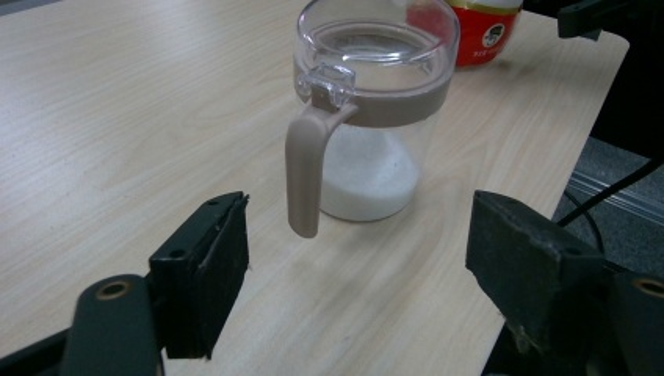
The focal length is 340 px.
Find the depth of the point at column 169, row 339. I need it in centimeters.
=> 7.1 centimeters or so.
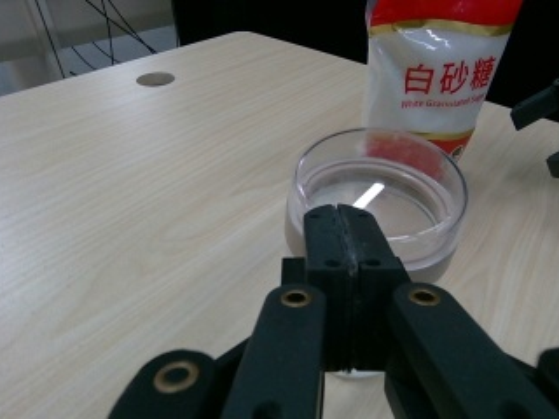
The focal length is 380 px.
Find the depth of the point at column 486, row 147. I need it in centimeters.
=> 39.0 centimeters or so.
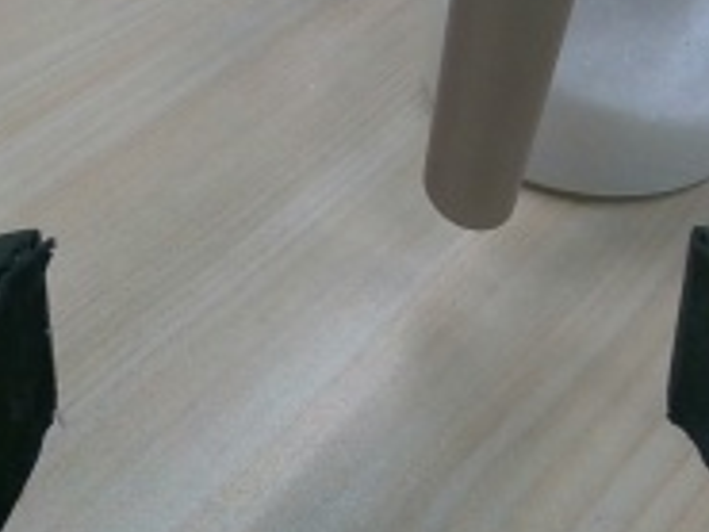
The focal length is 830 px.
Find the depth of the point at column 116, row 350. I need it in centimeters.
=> 16.3 centimeters or so.
